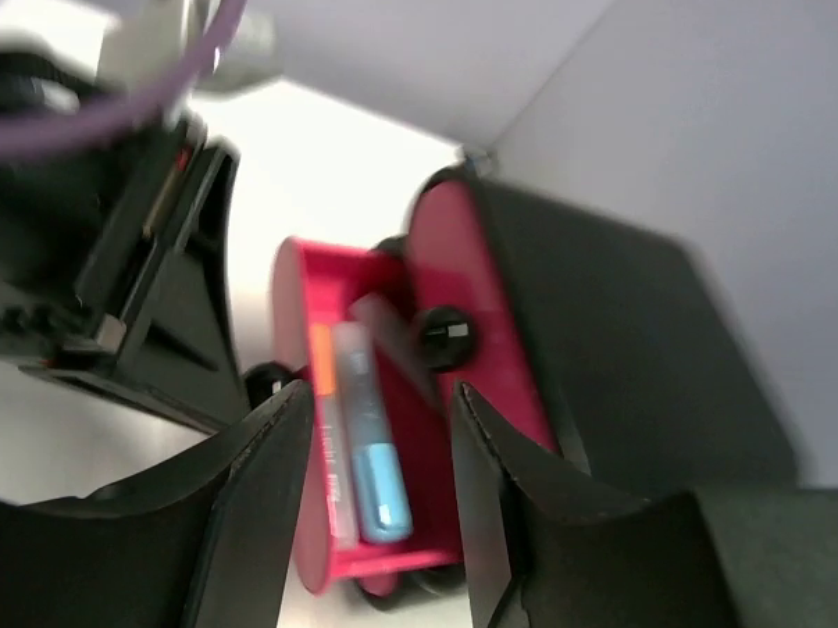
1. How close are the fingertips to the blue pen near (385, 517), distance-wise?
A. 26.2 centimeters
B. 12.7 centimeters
B. 12.7 centimeters
